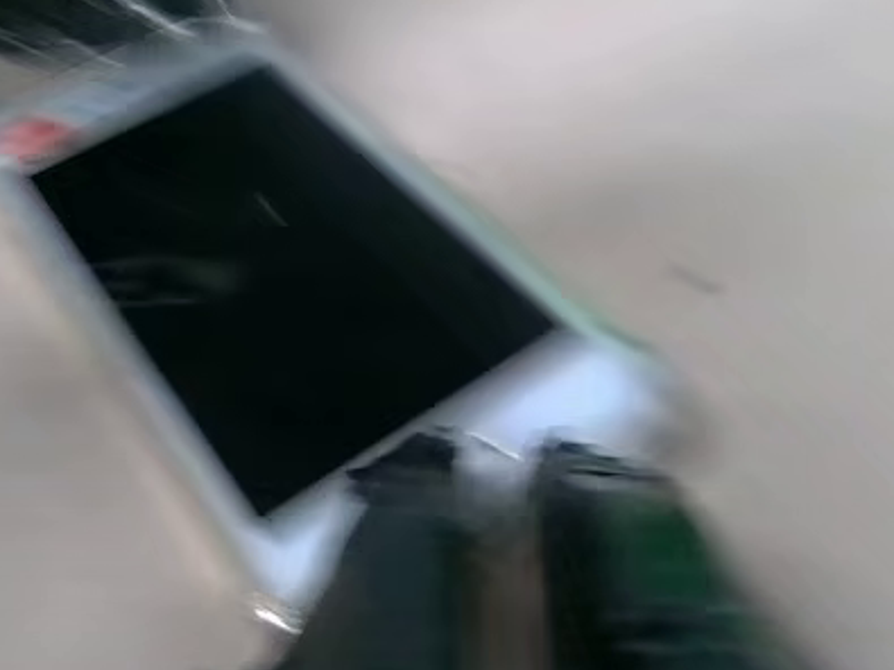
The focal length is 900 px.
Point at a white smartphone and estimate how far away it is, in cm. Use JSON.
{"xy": [408, 315], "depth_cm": 12.0}
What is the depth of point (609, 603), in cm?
6.7
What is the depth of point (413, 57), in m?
0.163
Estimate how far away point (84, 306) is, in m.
0.128
